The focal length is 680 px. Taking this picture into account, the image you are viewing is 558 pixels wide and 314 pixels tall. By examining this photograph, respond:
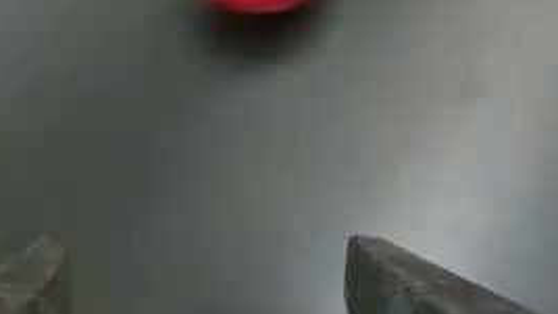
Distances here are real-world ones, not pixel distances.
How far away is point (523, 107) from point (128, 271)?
0.576ft

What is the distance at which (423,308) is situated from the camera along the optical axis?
8.5 cm

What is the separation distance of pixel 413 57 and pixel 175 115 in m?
0.104

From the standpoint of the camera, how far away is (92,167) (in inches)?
11.26

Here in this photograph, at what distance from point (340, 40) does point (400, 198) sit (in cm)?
7.3

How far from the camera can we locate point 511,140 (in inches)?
11.57

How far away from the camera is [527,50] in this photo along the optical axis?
0.303 metres

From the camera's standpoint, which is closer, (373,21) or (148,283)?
(148,283)

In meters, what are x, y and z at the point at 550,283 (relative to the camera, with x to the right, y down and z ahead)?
(0.101, 0.048, 0.281)

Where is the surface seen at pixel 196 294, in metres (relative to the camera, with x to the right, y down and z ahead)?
(-0.034, 0.056, 0.275)

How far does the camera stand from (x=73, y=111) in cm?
29.2

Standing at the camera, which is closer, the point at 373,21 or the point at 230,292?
the point at 230,292

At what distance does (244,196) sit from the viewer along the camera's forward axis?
0.285m

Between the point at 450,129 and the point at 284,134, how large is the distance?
6.7 cm

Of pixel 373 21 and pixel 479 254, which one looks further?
pixel 373 21

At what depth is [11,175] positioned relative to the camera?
0.284 metres

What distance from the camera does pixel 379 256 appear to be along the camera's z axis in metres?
0.099

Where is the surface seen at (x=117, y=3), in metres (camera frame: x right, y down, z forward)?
(-0.075, -0.072, 0.305)

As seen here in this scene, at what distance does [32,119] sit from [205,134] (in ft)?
0.258

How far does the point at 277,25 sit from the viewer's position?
30.4 centimetres
